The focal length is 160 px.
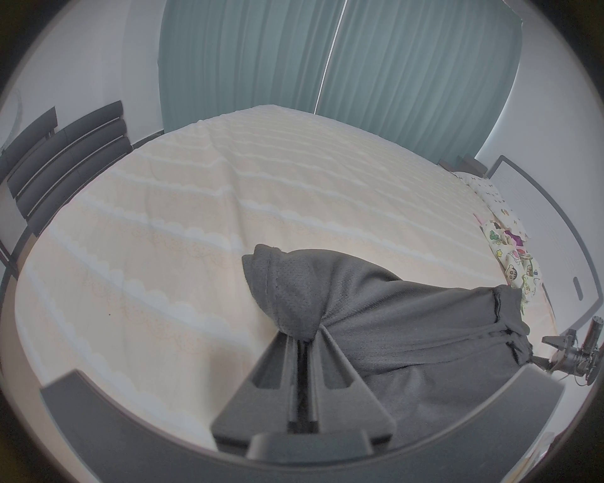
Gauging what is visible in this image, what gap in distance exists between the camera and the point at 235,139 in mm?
336

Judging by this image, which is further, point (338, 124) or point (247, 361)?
point (338, 124)

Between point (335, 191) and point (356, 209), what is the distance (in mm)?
47

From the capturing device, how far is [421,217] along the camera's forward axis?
289 millimetres

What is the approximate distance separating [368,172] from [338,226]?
0.247 meters

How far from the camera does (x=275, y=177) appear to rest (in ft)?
0.822

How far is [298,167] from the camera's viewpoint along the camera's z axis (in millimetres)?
289

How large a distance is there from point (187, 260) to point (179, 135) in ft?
1.347

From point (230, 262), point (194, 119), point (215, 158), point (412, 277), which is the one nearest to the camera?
point (230, 262)

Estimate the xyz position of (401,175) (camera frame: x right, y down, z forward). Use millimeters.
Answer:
(312, -203, 434)

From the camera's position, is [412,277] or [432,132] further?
[432,132]

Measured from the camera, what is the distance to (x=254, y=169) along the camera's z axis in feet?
0.838

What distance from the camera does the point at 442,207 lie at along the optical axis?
1.246 ft

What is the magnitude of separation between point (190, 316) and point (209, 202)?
0.436 ft

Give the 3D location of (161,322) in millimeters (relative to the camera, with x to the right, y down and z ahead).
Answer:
(-103, 60, 90)

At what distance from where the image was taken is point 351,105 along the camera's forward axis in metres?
1.055

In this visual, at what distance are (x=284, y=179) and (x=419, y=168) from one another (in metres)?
0.737

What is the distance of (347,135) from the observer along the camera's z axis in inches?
24.97

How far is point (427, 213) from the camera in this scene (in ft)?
1.019

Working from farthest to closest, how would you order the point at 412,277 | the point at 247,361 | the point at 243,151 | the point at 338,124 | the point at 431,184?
the point at 338,124
the point at 431,184
the point at 243,151
the point at 412,277
the point at 247,361

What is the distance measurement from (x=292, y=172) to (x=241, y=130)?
280mm

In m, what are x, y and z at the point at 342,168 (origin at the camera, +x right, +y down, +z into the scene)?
(0.093, -0.163, 0.337)

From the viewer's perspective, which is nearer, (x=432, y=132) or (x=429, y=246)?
(x=429, y=246)
